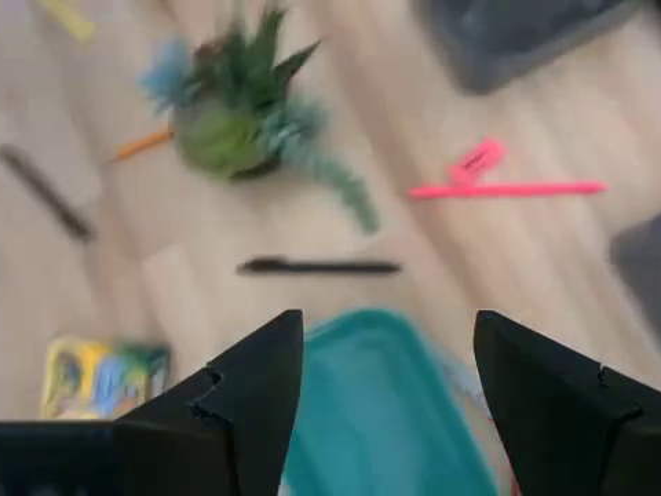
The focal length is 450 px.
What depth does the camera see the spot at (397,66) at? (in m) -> 0.412
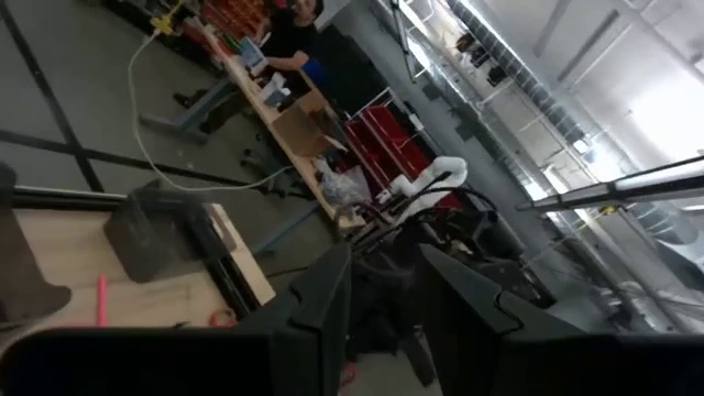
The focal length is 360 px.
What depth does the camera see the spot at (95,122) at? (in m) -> 2.099
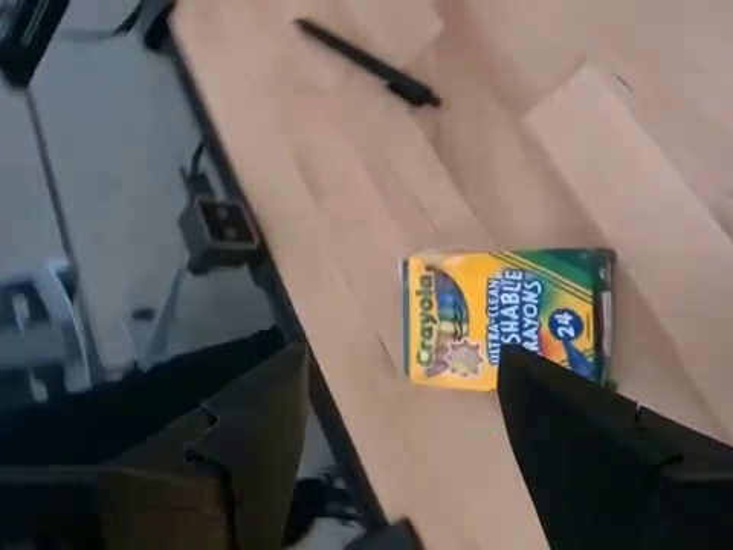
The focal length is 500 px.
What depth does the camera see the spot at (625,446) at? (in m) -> 0.065
